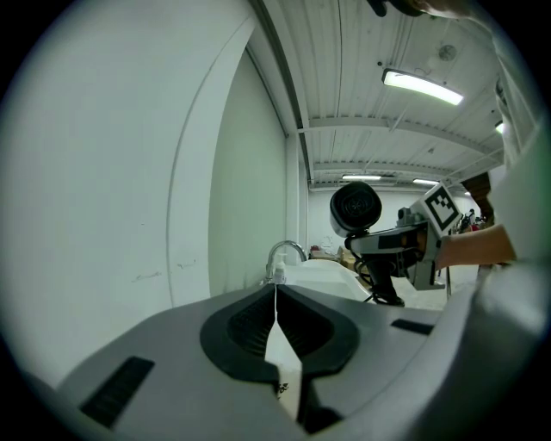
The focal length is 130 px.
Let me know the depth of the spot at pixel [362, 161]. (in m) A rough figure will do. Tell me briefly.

3.1 meters, roughly.

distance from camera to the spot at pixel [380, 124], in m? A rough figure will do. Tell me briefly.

Approximately 1.6 meters.

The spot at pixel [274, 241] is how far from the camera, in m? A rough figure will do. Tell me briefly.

That's 1.3 meters.

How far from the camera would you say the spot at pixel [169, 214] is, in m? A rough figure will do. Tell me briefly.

Roughly 0.2 meters.

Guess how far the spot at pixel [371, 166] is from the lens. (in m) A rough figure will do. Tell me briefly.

It's about 3.1 meters away.

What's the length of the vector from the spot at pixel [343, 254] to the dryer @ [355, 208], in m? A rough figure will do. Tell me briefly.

About 2.9 meters, straight-line.

